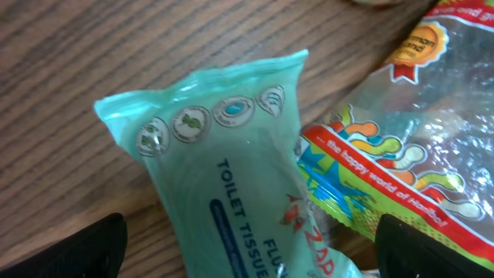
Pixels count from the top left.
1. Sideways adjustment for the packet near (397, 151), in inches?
Right: 2.3 in.
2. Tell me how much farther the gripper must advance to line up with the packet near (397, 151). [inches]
0.6 in.
